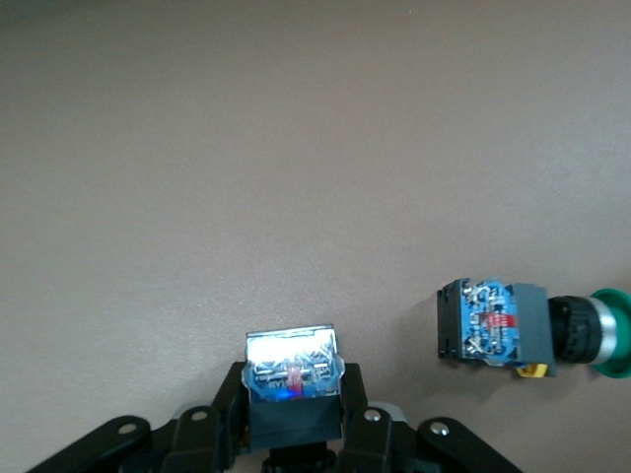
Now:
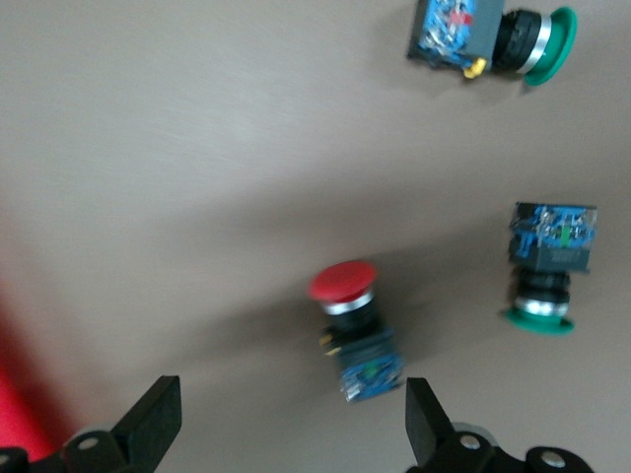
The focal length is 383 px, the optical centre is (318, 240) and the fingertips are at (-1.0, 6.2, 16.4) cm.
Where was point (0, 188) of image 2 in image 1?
out of view
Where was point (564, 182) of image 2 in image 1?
out of view
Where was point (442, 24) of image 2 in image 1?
[481, 330]
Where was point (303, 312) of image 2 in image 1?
out of view
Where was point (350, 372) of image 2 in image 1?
out of view
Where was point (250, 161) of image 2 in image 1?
out of view
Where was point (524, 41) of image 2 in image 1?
[587, 336]
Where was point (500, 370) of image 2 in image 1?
out of view
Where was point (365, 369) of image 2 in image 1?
out of view
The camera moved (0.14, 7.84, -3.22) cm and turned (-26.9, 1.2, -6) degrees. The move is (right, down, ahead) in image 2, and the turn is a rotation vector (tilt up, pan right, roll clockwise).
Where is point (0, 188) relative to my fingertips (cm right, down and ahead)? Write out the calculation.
In image 1: out of view, so can't triangulate
Estimated depth ≈ 21.3 cm
Right of the camera ≈ -17.9 cm
Down from the camera ≈ -2.9 cm
Offset = (right, down, depth) − fingertips = (-17.9, -2.9, 21.3) − (-1.0, 6.2, 16.4) = (-16.9, -9.1, 4.9) cm
Between the fingers? no
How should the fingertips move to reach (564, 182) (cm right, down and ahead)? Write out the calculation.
In image 1: out of view, so can't triangulate
Estimated depth ≈ 24.2 cm
Right of the camera ≈ 15.7 cm
Down from the camera ≈ -3.7 cm
Offset = (right, down, depth) − fingertips = (15.7, -3.7, 24.2) − (-1.0, 6.2, 16.4) = (16.7, -9.9, 7.8) cm
Between the fingers? no
